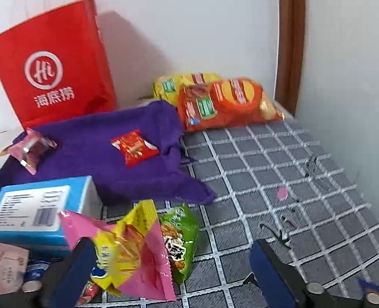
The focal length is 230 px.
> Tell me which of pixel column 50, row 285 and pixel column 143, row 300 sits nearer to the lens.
pixel column 50, row 285
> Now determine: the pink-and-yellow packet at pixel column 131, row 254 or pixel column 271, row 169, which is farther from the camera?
pixel column 271, row 169
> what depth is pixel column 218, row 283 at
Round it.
8 inches
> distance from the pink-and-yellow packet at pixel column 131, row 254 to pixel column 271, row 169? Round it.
9 inches
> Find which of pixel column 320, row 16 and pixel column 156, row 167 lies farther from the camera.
pixel column 320, row 16
